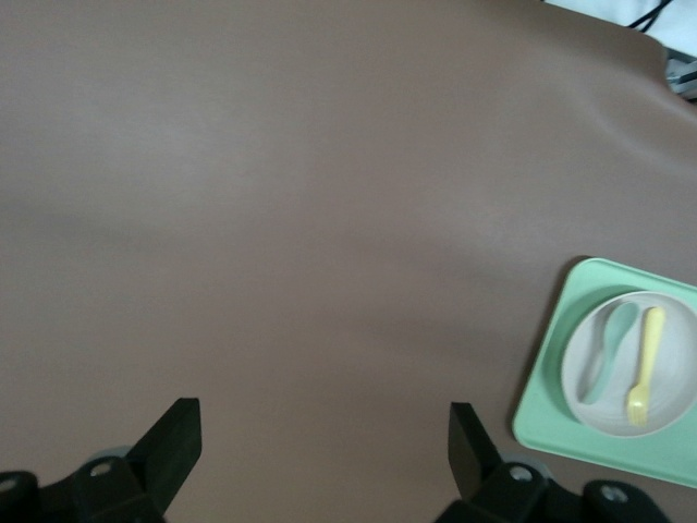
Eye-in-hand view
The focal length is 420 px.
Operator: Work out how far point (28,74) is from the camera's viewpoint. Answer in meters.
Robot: 0.457 metres
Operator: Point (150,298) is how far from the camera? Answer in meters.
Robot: 0.502 metres
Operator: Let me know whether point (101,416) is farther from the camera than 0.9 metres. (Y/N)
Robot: N
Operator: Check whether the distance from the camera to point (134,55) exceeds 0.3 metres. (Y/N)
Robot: Y
